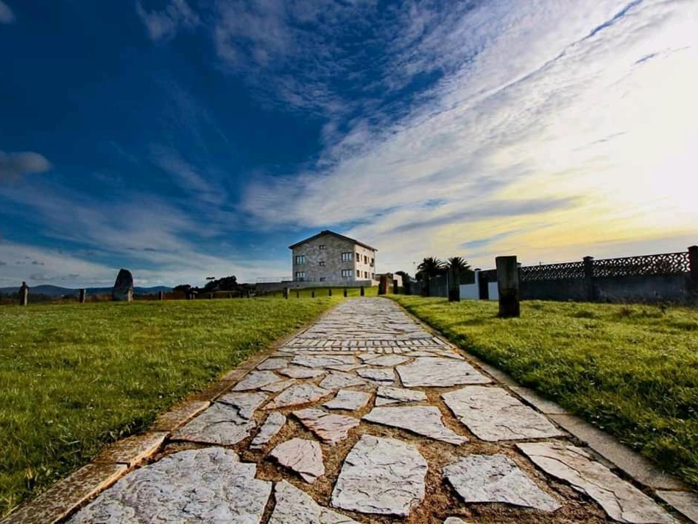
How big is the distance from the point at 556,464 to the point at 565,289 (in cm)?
1487

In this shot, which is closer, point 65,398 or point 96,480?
point 96,480

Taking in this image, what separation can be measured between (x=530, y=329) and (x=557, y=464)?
4.70m

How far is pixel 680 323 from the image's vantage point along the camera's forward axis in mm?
6323

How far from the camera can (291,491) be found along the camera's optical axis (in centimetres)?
187

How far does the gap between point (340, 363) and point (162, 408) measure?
223 cm

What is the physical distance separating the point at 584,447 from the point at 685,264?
1203 cm

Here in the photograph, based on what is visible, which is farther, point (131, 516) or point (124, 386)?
point (124, 386)

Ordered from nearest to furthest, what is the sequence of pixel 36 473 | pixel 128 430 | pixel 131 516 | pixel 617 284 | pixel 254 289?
pixel 131 516, pixel 36 473, pixel 128 430, pixel 617 284, pixel 254 289

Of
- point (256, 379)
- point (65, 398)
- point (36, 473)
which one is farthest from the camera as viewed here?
point (256, 379)

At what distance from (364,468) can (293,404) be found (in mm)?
1246

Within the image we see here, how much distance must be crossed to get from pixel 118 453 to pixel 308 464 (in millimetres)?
1181

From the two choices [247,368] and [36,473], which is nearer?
[36,473]

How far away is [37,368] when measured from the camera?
432cm

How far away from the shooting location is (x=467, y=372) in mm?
4186

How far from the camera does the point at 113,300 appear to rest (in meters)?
22.3

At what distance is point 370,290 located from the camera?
134 ft

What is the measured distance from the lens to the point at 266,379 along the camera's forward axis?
13.2 feet

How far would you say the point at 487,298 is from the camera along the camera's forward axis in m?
19.0

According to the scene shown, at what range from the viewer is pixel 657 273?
11.9 m

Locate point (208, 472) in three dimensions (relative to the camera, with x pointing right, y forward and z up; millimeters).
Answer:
(-783, 2062, -1171)

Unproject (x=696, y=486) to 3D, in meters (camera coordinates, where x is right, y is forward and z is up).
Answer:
(1.65, 1.85, -1.07)

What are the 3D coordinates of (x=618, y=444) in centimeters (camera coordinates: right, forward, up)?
(163, 234, -111)
